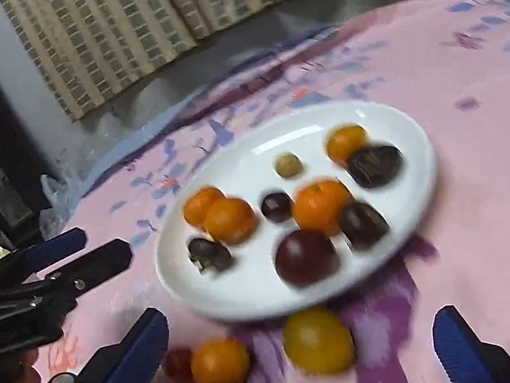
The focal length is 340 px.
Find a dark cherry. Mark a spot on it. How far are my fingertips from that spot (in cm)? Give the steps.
Where the fingertips would meet: at (304, 310), depth ≈ 12.9 cm
Dark cherry: at (362, 226), depth ≈ 21.3 cm
Forward = object depth - fingertip depth = 21.3 - 12.9 = 8.4 cm
Right of the fingertips ≈ 3.7 cm
Down from the fingertips ≈ -2.9 cm
Distance = √(forward² + right² + down²) = √(8.4² + 3.7² + (-2.9)²) = 9.6 cm
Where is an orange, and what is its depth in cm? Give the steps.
Pixel: (230, 219)
Opposite edges: (212, 238), (247, 203)
Apparent size = √((247 - 212)² + (238 - 203)²) = 49 px
Physical size ≈ 4.2 cm
Depth = focal length × physical size / apparent size = 340 × 4.2 / 49 = 29.1 cm
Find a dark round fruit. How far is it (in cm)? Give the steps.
Pixel: (304, 254)
Opposite edges: (275, 269), (332, 244)
Apparent size = √((332 - 275)² + (269 - 244)²) = 62 px
Physical size ≈ 3.9 cm
Depth = focal length × physical size / apparent size = 340 × 3.9 / 62 = 21.4 cm
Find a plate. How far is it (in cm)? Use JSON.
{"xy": [248, 292], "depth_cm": 25.0}
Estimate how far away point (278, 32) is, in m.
1.020
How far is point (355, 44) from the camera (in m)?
0.564
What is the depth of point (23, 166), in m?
1.209
